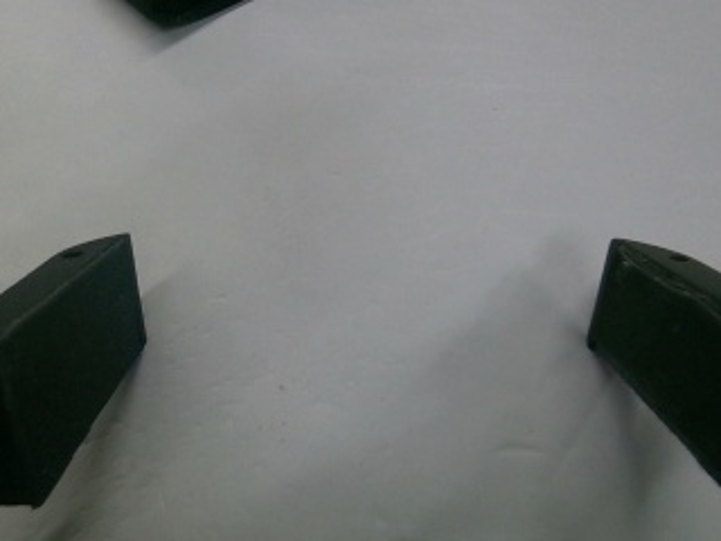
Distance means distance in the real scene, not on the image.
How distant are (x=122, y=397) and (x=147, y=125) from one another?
2.58 inches

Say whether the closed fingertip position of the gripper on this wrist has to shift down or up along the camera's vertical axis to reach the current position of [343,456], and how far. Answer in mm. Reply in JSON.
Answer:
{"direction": "down", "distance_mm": 27}

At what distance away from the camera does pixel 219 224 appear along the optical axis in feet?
0.347

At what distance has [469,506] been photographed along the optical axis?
8.6 cm

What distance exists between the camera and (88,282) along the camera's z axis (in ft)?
0.230

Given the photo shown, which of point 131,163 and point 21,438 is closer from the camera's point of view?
point 21,438

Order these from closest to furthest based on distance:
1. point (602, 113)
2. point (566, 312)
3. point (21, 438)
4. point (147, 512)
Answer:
point (21, 438), point (147, 512), point (566, 312), point (602, 113)

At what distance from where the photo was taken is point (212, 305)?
98 millimetres

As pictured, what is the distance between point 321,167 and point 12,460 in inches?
3.21

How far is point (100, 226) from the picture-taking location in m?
0.103

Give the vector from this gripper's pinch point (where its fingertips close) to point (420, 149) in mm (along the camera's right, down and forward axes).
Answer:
(10, -36, 6)

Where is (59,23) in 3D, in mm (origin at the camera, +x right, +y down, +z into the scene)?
(-82, -67, 127)

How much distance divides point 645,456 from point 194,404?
0.084 metres

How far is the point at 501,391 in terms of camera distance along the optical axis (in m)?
0.096

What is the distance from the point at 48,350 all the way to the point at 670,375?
87mm

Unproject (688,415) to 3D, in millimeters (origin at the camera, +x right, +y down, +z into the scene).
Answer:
(46, 20, 71)

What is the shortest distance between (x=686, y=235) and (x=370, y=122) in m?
0.078

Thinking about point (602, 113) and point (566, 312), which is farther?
point (602, 113)

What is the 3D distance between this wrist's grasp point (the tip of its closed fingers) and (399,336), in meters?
0.016

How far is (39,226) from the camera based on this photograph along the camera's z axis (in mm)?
102

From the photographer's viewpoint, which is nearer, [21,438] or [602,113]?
[21,438]

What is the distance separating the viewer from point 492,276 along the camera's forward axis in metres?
0.106

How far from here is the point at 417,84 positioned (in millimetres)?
128

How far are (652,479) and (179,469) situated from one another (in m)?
0.085

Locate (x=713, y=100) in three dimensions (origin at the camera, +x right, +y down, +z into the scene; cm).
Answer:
(9.4, -4.6, 13.5)

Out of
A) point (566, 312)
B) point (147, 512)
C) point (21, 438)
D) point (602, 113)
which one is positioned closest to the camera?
point (21, 438)

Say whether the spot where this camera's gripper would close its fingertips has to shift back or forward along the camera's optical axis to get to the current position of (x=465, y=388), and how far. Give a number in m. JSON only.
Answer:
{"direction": "back", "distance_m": 0.018}
